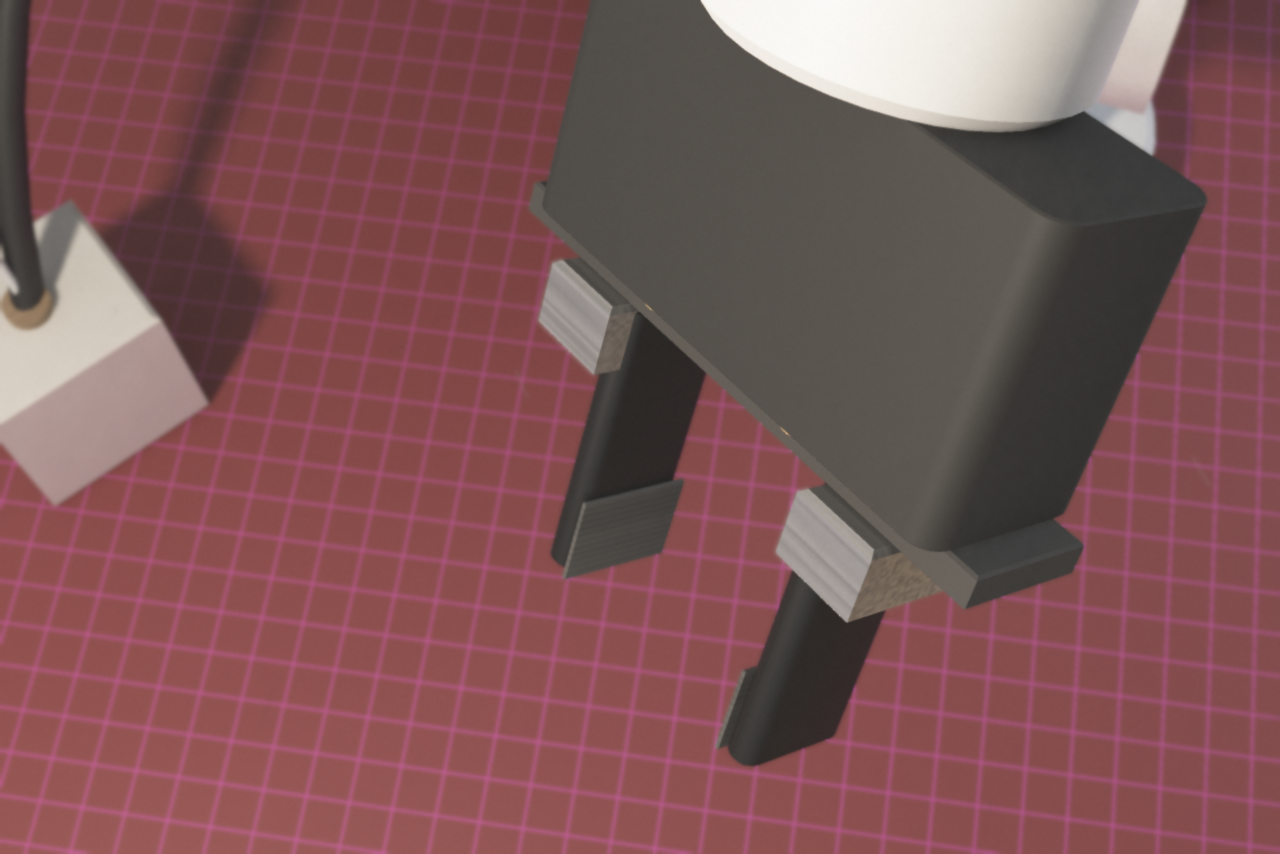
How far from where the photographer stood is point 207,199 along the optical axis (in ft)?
2.450

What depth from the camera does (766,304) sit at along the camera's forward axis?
0.269 m

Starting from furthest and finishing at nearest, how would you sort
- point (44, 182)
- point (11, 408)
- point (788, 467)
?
point (44, 182)
point (788, 467)
point (11, 408)

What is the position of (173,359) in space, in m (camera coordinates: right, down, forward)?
(-0.165, -0.024, 0.669)

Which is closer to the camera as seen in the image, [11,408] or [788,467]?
[11,408]

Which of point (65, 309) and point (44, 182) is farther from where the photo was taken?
point (44, 182)

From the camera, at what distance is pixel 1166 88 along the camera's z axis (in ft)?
2.477

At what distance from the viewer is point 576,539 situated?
1.070 feet

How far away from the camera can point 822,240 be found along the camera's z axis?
257 mm

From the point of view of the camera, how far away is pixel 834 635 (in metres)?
0.292

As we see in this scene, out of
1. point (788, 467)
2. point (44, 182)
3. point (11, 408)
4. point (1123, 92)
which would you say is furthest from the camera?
point (44, 182)

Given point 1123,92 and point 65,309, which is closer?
point 1123,92

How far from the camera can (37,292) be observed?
0.639 m

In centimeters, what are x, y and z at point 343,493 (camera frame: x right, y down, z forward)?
(-10.9, 2.4, 69.4)

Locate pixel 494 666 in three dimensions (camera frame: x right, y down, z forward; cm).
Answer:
(-5.1, 8.4, 66.5)

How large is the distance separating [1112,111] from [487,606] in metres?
0.298

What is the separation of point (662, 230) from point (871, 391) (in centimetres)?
4.7

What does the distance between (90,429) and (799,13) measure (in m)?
0.487

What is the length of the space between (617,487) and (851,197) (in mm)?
91

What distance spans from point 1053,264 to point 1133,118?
19.95 inches

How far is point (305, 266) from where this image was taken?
73.3 cm

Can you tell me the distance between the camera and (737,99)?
266 millimetres

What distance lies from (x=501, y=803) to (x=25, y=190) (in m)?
0.259
